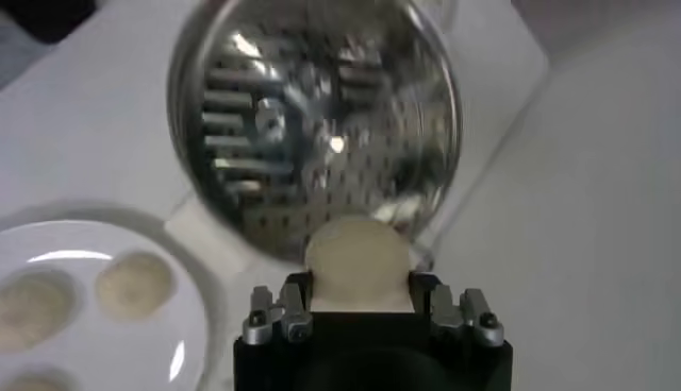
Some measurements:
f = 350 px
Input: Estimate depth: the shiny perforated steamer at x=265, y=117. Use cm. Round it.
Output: 38 centimetres.
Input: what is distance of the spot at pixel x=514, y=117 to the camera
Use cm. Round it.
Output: 71 centimetres.
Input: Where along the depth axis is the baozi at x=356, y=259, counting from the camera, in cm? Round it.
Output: 23 centimetres.
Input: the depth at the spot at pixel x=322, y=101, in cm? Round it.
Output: 40 centimetres.
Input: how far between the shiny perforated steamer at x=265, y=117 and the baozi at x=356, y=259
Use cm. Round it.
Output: 21 centimetres.
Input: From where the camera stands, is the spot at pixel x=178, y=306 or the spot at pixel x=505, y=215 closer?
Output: The spot at pixel x=178, y=306.
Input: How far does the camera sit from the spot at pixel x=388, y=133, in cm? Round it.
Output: 43 centimetres.
